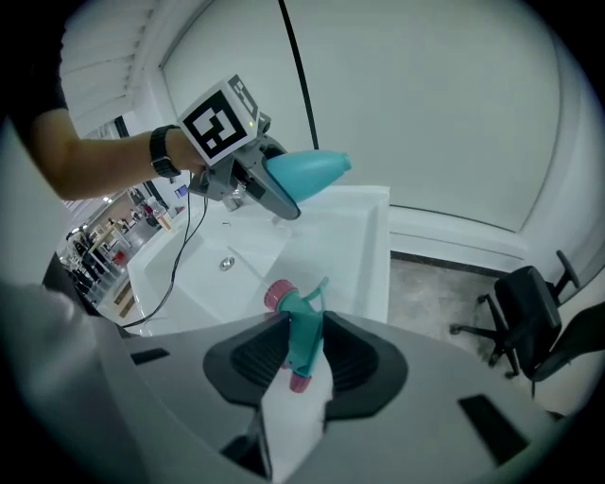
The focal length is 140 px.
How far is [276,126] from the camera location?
95.6cm

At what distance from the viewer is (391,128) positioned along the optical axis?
649mm

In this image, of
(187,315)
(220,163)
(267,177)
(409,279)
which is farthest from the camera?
(409,279)

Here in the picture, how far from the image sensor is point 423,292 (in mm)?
873

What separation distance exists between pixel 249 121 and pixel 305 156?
90mm

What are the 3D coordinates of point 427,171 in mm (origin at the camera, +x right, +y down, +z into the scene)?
(793, -461, 709)

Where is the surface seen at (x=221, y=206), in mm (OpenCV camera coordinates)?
(-365, -152, 551)

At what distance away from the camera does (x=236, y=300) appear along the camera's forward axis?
1.352ft

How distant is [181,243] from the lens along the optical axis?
575 mm

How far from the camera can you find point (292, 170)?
0.180 m

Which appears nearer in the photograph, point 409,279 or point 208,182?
point 208,182

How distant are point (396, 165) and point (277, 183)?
0.984 m

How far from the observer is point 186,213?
66.9 cm

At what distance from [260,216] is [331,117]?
34.45 inches

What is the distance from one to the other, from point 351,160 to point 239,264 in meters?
0.971

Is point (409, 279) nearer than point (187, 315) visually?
No

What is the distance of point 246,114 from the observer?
103 millimetres

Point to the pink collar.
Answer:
[276, 296]
